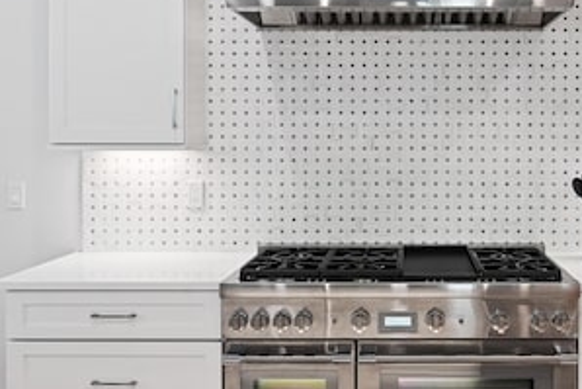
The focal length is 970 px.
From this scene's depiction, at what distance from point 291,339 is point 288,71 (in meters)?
1.13

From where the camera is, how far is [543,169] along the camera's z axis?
3714 millimetres

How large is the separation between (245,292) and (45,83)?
1368mm

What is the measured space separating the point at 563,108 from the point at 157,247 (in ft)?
5.55

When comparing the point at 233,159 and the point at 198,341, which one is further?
the point at 233,159

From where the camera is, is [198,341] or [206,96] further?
[206,96]

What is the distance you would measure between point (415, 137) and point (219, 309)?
1.07m

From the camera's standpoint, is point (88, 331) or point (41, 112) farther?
point (41, 112)

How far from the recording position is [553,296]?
3.07m

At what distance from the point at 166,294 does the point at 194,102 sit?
0.77 m

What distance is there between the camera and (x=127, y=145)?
11.7ft

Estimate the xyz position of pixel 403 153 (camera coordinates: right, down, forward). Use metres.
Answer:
(0.44, -0.16, 3.77)

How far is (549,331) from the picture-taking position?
3.08 metres

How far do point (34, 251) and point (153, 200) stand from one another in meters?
0.52

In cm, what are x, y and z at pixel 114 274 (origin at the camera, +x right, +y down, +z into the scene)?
(-59, 27, 341)

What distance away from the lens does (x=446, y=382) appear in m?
3.12

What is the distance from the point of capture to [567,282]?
121 inches

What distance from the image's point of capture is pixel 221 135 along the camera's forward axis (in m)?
3.86

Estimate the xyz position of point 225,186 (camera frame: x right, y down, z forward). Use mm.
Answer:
(-254, -33, 3873)

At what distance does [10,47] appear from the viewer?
397cm

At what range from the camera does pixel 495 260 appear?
3.37 meters
